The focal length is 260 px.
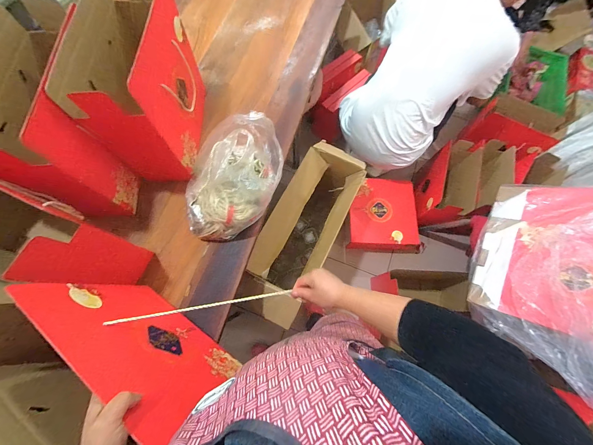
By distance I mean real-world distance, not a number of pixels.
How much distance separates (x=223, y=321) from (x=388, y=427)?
582 millimetres

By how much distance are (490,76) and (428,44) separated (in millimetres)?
287

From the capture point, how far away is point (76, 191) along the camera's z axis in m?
0.619

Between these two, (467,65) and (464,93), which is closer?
(467,65)

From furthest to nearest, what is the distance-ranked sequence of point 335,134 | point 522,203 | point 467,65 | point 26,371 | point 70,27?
point 335,134, point 522,203, point 467,65, point 70,27, point 26,371

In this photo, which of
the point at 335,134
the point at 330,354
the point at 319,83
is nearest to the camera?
the point at 330,354

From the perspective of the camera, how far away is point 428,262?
138.2 centimetres

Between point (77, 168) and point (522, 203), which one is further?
point (522, 203)

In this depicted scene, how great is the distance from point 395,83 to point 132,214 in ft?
3.320

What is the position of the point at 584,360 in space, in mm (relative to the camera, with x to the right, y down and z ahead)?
(737, 355, 654)

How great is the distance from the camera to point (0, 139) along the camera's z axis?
0.552 m

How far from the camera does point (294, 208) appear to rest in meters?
0.983

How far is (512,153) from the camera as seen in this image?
1242 millimetres

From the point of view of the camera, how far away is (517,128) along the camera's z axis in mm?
1382

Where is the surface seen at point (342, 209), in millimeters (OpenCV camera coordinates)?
(176, -51, 972)

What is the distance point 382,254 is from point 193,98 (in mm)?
1128

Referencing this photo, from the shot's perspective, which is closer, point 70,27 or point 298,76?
point 70,27

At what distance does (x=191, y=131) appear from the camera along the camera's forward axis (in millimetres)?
747

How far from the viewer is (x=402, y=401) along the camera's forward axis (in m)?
0.159

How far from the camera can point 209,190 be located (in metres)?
0.662

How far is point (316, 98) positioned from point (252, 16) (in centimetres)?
40.5

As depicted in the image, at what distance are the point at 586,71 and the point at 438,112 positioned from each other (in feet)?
5.289

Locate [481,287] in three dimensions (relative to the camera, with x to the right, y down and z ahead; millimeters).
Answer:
(660, 230, 908)
